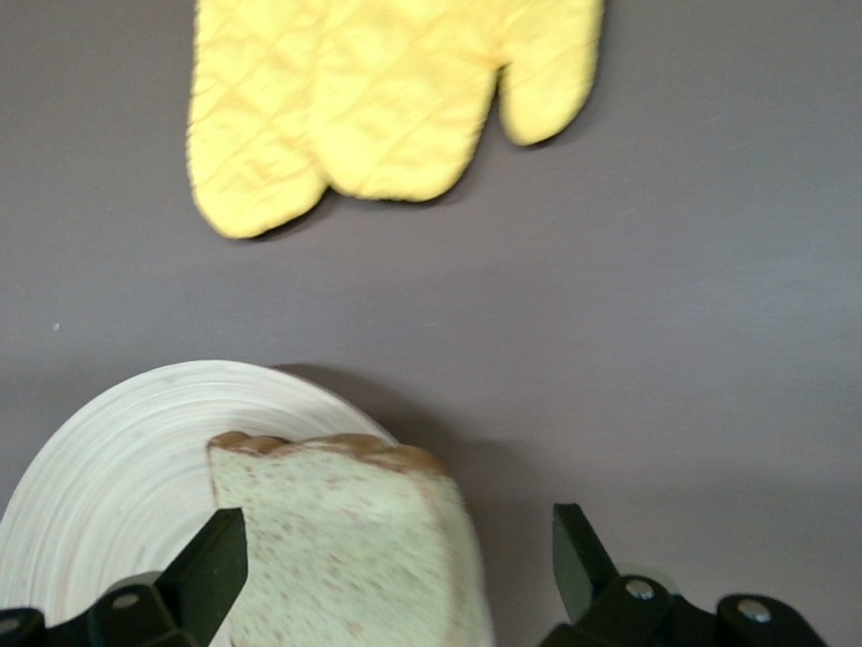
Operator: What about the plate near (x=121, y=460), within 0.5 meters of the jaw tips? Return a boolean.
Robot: True
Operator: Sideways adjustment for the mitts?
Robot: Something like 0.015 meters to the left.
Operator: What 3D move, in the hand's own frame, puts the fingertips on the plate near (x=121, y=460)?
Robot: You'd move 0.166 meters to the left, 0.032 meters down and 0.130 meters forward.
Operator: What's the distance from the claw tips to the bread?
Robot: Something like 0.088 meters.
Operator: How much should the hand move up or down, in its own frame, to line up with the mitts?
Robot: Looks like 0.166 meters up.
